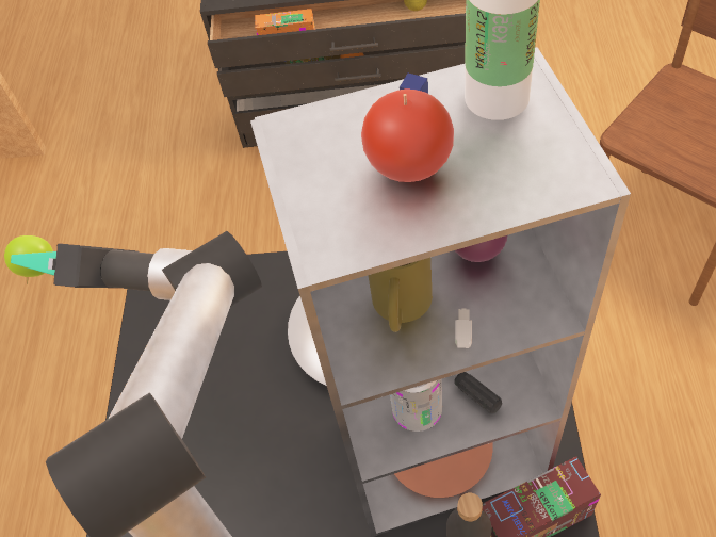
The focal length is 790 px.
Relative to the camera, is the bottle seen at (469, 519) nearer than the point at (71, 421)? yes
Please tell me the depth of the box seen at (543, 503) as seen from the camera. 42.7 inches
Find the depth of the screwdriver seen at (477, 392). 40.0 inches
The point at (435, 515) from the screwdriver seen at (477, 392), distance? 10.6 inches
Give the depth of the plug seen at (464, 329) relative to the camera. 32.5 inches
Not the pixel distance, the real one: how far is the box seen at (543, 503) from the bottle seen at (469, 519)? 7.1 inches
What's the z-distance of the point at (359, 131) from the camera? 28.2 inches
For this image, determine the depth of the point at (687, 406). 84.7 inches
